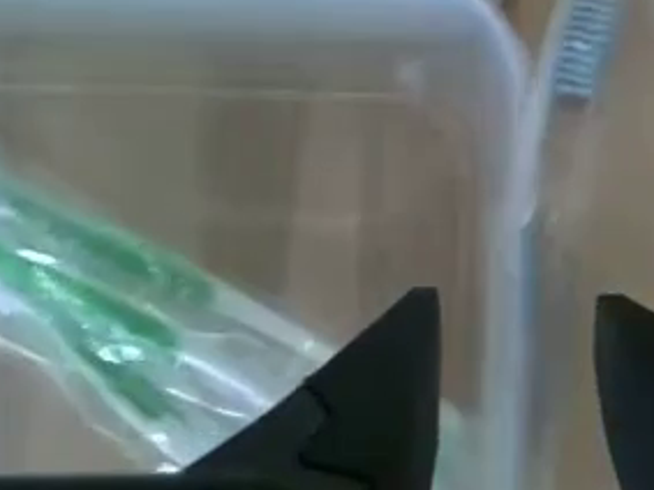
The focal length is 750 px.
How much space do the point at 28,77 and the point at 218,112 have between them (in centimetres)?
5.4

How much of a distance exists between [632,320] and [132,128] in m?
0.157

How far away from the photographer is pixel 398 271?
199 mm

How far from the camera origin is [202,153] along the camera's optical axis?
209 mm

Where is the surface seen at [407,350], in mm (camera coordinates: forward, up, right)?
(85, -12, 9)

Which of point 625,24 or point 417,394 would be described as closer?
point 417,394

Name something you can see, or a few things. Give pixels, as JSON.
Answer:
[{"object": "clear tray", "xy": [470, 116]}]

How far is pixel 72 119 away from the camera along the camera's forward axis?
8.50 inches

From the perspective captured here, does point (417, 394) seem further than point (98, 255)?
No

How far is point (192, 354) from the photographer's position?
0.163 m

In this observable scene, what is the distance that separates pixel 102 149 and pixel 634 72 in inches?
5.70

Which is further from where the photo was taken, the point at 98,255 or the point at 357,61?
the point at 357,61

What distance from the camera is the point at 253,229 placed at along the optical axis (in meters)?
0.207

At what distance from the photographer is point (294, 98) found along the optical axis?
0.204m

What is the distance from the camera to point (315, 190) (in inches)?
8.02

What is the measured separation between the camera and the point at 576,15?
18.6cm

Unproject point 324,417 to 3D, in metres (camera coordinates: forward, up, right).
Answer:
(0.071, -0.016, 0.000)

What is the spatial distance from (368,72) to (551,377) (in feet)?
0.309
